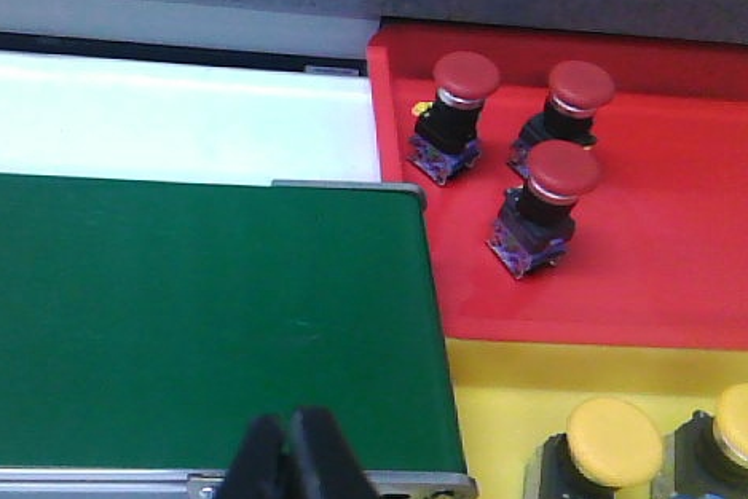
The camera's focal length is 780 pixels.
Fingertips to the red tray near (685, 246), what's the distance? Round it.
44 centimeters
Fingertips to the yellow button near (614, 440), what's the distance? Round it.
24 centimeters
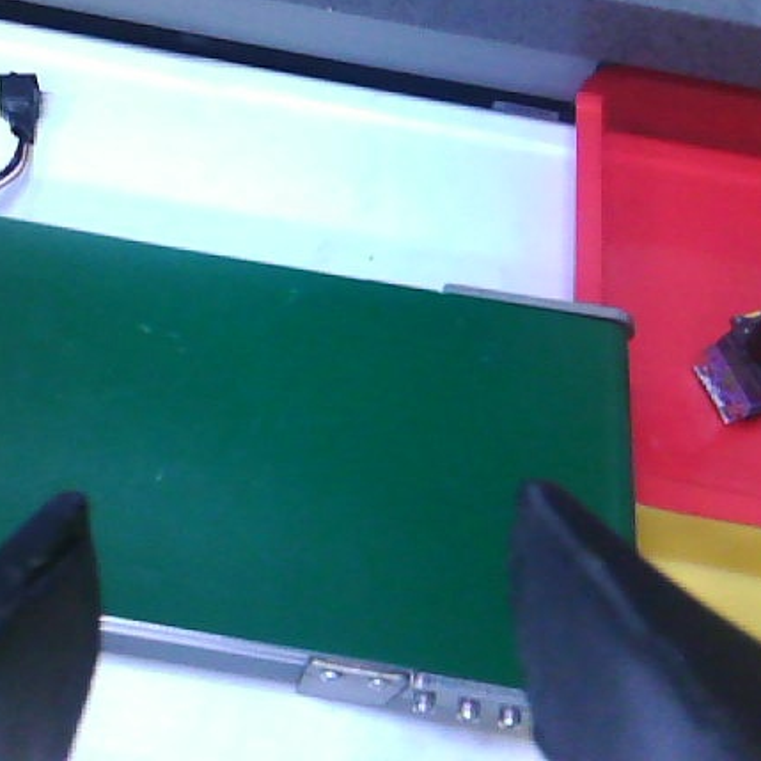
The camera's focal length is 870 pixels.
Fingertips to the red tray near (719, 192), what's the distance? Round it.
44 centimeters
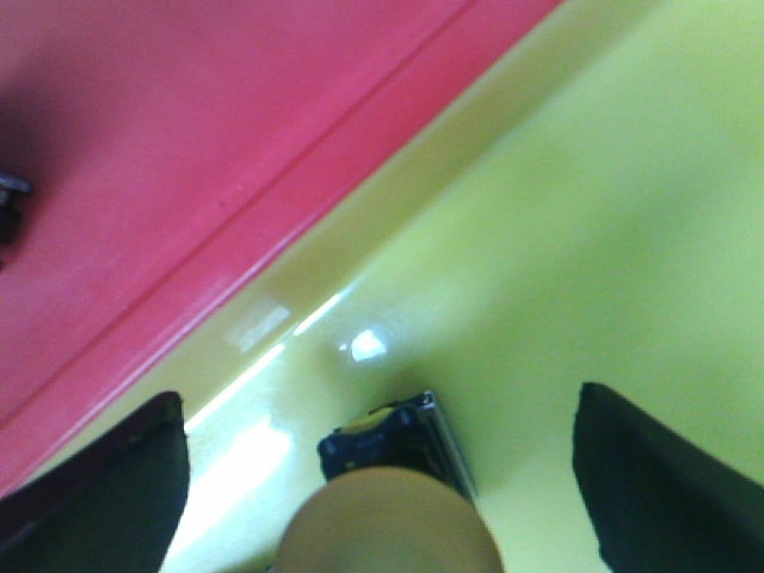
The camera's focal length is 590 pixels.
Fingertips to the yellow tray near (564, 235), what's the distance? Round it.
8 centimeters
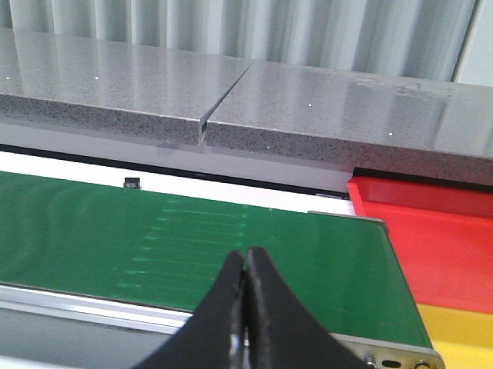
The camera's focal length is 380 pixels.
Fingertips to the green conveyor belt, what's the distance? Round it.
24 centimeters
